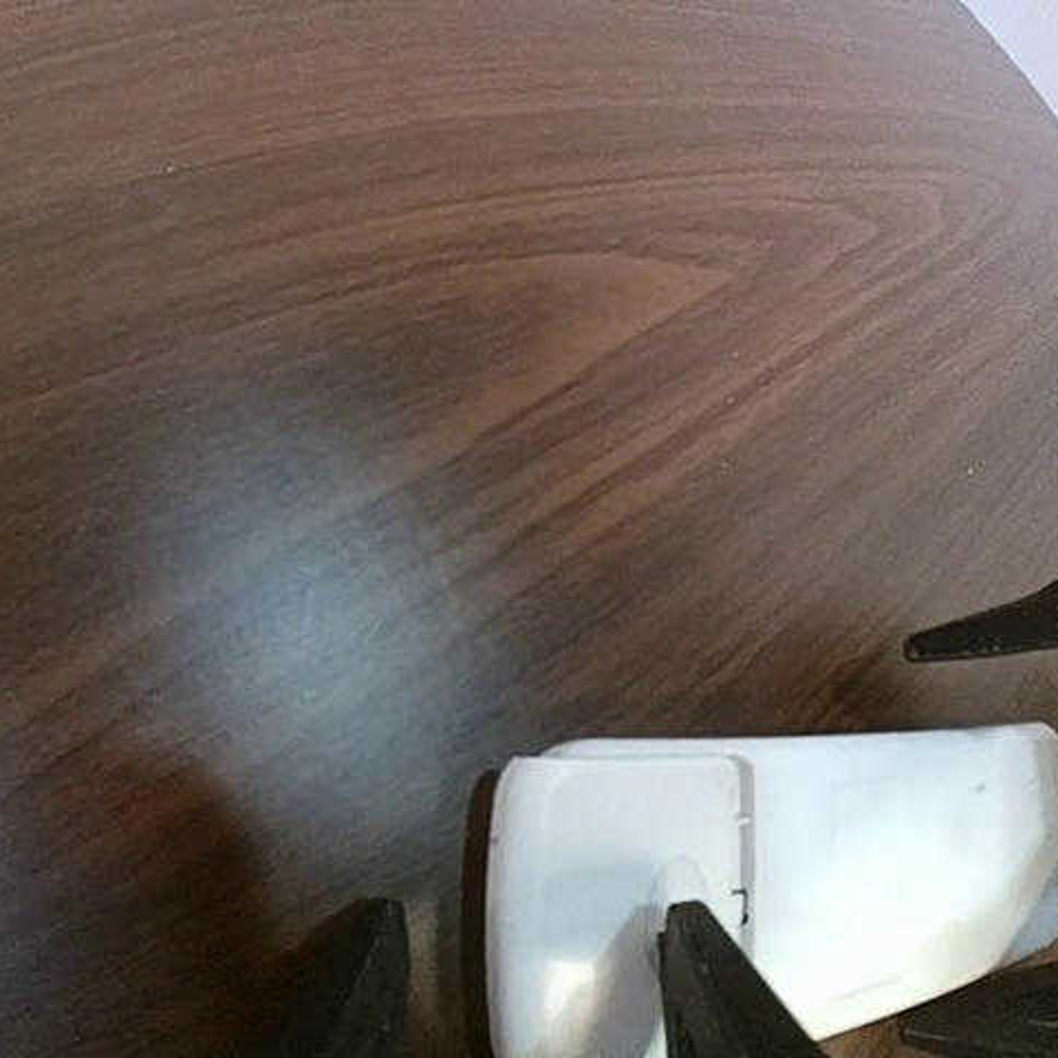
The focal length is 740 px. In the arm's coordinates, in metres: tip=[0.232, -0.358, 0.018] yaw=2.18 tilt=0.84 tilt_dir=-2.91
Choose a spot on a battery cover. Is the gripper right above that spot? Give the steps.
Battery cover: at (609, 884)
Spot straight below the gripper: (535, 935)
Offset right in the image ≈ 0.010 m
Offset up in the image ≈ 0.007 m
Image right, in the arm's axes = (cos(yaw), sin(yaw)) = (cos(2.18), sin(2.18)) = (-0.572, 0.820)
Image up, in the arm's axes = (-sin(yaw), cos(yaw)) = (-0.820, -0.572)
Move = offset right * image right + offset up * image up = 0.010 * (-0.572, 0.820) + 0.007 * (-0.820, -0.572) = (-0.011, 0.004) m
Target = tip + move = (0.232, -0.358) + (-0.011, 0.004) = (0.221, -0.354) m
Distance to move = sqrt((-0.011)^2 + 0.004^2) = 0.012 m
Lined up (within 0.02 m)? 0.012 < 0.02, so yes
